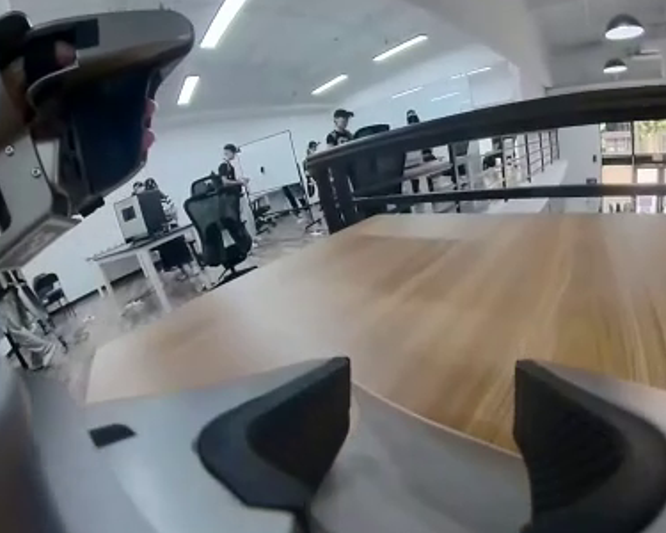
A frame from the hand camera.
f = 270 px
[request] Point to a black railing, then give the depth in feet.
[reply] <560, 114>, 1.3 feet
